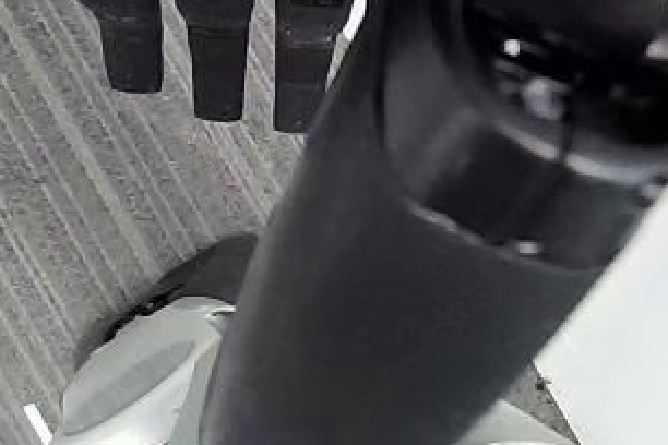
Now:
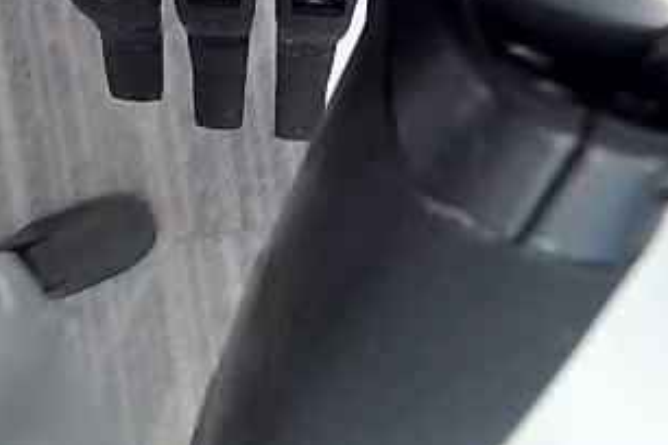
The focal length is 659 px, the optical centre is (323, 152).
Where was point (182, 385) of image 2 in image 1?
hidden
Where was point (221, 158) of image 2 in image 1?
hidden
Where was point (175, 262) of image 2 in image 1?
hidden
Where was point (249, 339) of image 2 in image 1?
on the gripper
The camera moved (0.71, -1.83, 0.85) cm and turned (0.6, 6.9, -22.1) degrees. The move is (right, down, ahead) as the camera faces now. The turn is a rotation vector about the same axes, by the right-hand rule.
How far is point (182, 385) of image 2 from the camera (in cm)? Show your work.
In image 1: hidden, so can't triangulate
Depth: about 61.1 cm
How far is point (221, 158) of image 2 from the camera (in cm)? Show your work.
In image 1: hidden, so can't triangulate
Depth: about 63.4 cm
